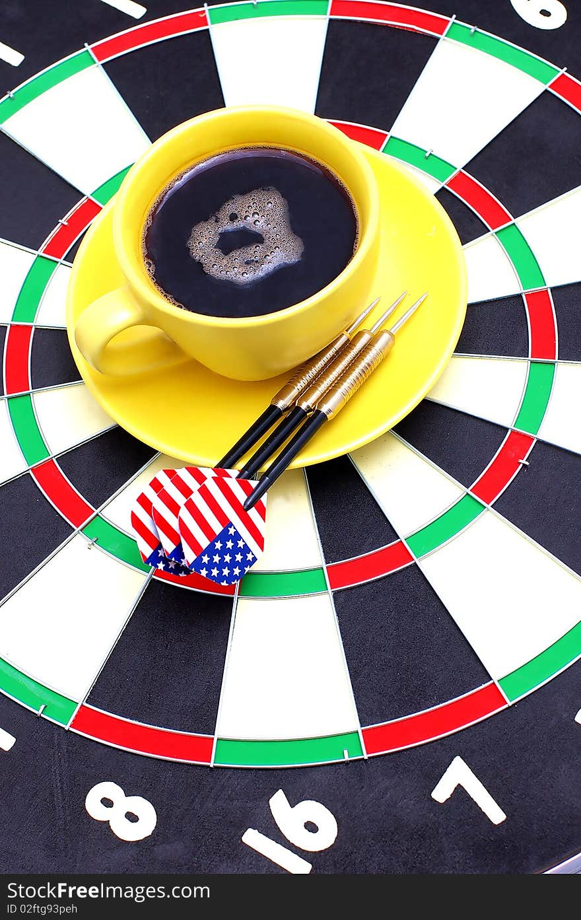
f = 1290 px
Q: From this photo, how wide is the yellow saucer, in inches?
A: It's about 5.8 in across.
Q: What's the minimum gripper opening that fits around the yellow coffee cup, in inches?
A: 3.7 in or so.
